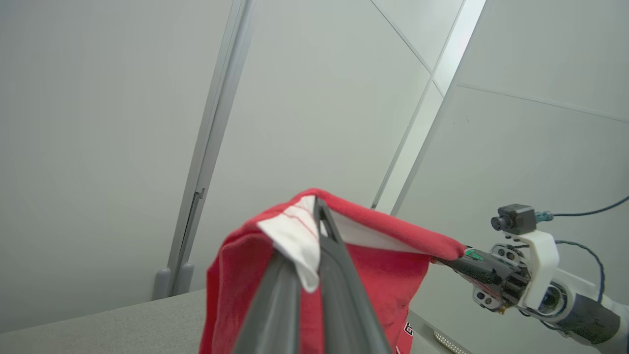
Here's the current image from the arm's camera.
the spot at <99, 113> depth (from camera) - 17.7 in
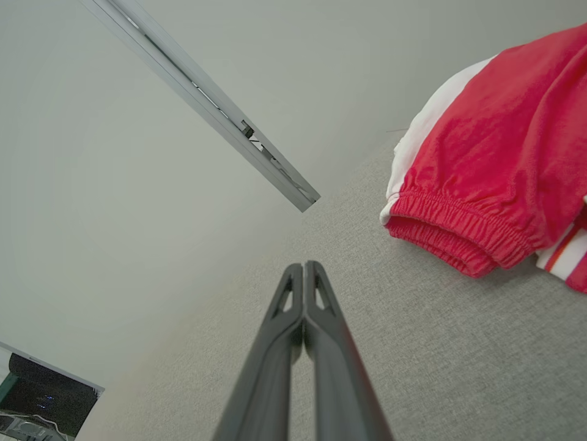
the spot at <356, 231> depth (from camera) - 12.1 in
